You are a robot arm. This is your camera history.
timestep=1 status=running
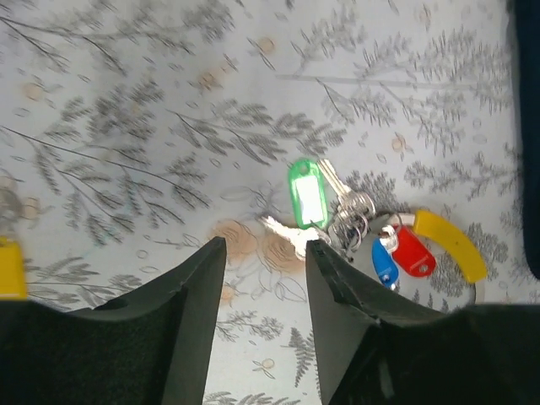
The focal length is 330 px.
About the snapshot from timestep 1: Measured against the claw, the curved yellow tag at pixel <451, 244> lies right.
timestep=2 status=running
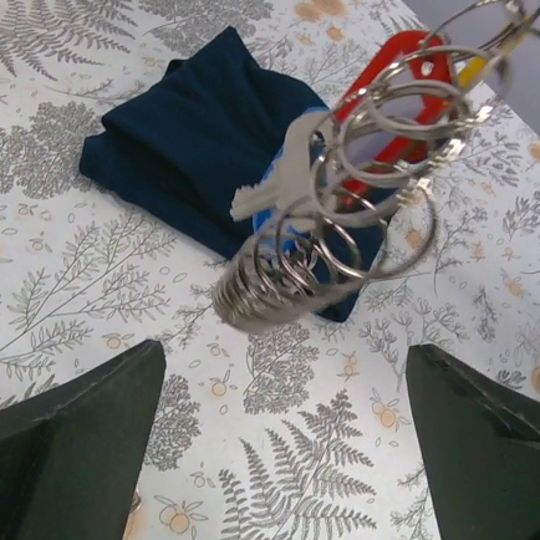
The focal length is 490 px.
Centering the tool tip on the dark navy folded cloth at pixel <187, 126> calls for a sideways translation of 7.5 cm to the left.
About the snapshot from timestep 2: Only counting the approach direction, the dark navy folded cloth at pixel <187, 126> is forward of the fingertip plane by 24.3 cm.
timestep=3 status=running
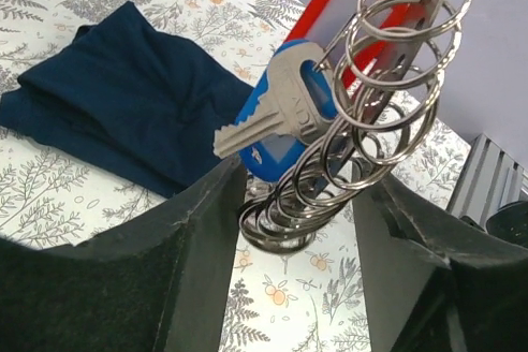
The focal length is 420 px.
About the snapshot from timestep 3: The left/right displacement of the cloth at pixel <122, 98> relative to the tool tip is 16.5 cm to the left.
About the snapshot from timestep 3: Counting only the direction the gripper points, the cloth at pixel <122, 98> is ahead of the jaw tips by 17.5 cm.
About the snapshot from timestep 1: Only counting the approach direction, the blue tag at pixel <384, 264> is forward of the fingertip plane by 3.5 cm.
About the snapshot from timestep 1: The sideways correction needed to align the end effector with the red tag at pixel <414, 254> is 10.4 cm to the right.
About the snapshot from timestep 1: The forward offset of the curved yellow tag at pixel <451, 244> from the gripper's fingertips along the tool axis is 4.8 cm.
